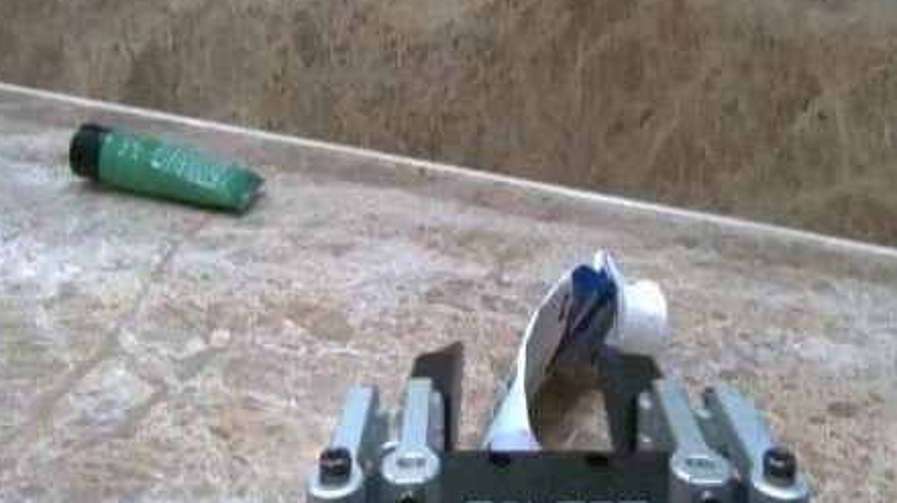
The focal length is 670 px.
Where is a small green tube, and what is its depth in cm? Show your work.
Location: (170, 168)
Endpoints: (69, 147), (259, 194)
Span in pixels = sqrt((259 - 69)^2 + (194 - 147)^2) = 196 px
Actual span ≈ 10.4 cm
Depth = focal length * actual span / span in pixels = 670 * 10.4 / 196 = 35.6 cm
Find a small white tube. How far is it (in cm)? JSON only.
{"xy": [559, 347], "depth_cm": 27.4}
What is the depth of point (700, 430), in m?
0.147
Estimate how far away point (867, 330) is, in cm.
33.5
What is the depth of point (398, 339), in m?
0.287
